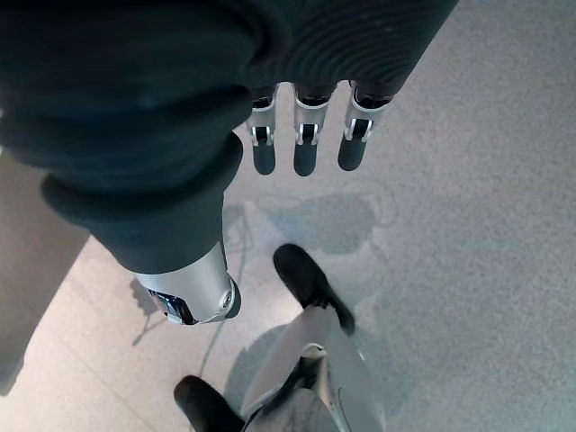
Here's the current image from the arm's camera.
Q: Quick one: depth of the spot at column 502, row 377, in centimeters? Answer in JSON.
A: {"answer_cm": 43.7}
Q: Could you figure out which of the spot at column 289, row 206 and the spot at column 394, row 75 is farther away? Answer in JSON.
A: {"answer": "spot at column 289, row 206"}
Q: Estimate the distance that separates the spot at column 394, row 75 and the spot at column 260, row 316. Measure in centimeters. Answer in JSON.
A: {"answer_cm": 50.1}
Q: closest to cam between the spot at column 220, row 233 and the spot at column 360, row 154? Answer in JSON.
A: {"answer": "spot at column 220, row 233"}
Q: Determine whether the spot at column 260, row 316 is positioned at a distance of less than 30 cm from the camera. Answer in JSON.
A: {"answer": false}
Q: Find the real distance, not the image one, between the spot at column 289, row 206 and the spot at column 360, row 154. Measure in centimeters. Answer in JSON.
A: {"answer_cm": 34.9}
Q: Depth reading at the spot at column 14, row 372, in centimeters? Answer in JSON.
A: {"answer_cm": 65.9}
